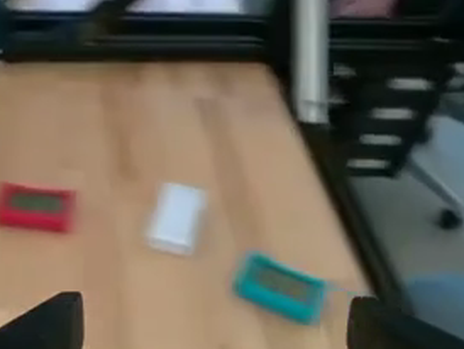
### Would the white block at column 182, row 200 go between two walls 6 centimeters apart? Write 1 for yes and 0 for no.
1

